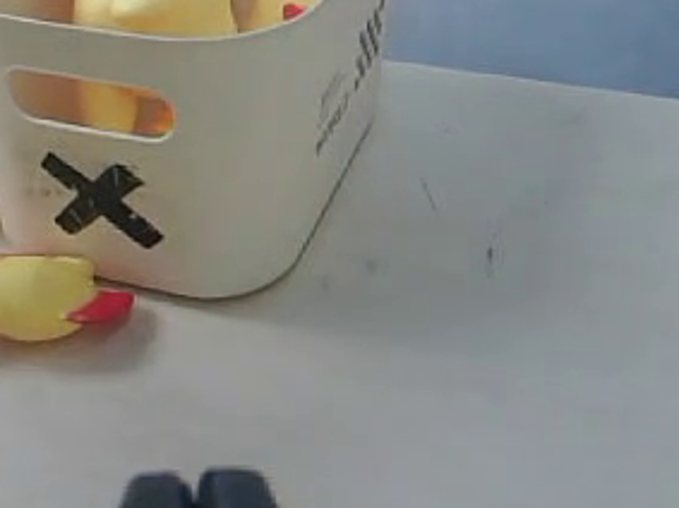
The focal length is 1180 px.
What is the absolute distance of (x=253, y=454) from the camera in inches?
18.81

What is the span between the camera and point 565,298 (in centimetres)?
56.3

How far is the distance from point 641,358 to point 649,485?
0.074 meters

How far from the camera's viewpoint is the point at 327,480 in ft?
1.536

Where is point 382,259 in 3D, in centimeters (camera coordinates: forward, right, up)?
(58.2, 2.1, -0.3)

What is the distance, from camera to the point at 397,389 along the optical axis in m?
0.511

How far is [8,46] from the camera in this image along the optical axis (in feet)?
1.550

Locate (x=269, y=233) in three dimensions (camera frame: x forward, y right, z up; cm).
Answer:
(53.6, -3.2, 0.9)

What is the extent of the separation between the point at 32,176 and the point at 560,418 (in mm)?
251

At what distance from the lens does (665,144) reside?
67.3cm

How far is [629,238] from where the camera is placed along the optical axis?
0.602 m

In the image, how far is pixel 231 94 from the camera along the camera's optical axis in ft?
1.536

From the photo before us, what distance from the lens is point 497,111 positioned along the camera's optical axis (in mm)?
697

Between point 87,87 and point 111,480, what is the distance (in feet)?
0.587

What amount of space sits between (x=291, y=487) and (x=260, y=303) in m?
0.114

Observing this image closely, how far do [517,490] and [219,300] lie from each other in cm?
16.4

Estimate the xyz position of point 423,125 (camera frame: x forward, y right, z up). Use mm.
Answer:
(683, 47, 73)

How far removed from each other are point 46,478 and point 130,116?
0.169 meters
